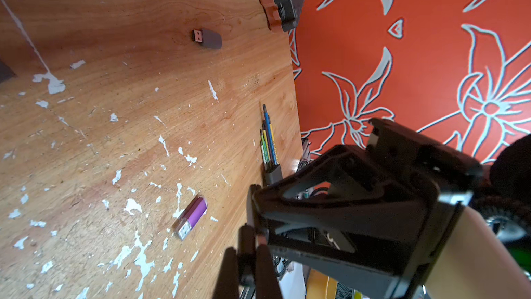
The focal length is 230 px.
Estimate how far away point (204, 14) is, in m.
0.293
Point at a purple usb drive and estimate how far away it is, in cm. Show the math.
Pixel: (195, 210)
Edge pixels: (177, 234), (204, 199)
Span in the image = sqrt((204 - 177)^2 + (234 - 199)^2) = 44 px
Actual span ≈ 4.7 cm
Distance = focal length * actual span / span in the image = 230 * 4.7 / 44 = 24.6 cm
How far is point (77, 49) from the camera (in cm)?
16.2
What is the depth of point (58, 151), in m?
0.152
